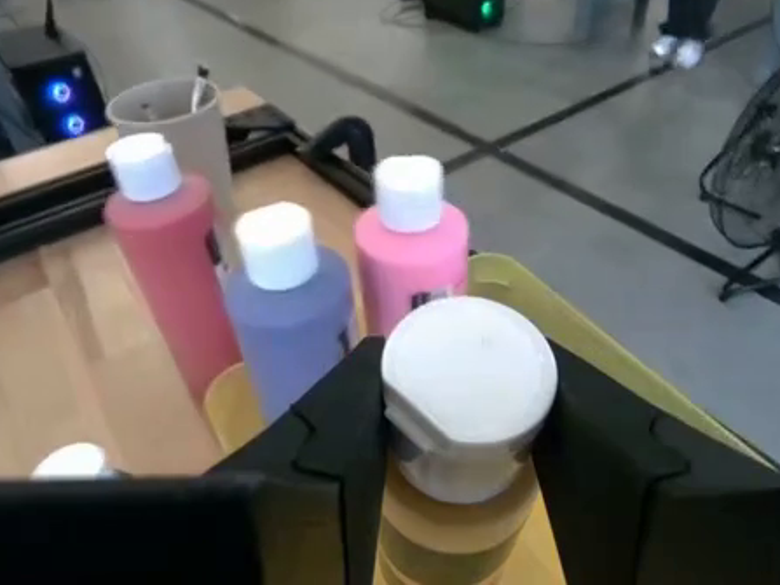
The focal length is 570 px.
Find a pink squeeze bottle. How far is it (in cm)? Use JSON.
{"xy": [414, 227], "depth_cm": 23.0}
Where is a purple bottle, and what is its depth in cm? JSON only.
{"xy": [290, 295], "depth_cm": 20.9}
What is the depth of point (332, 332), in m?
0.22
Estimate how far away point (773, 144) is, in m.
1.50
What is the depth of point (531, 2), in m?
3.66
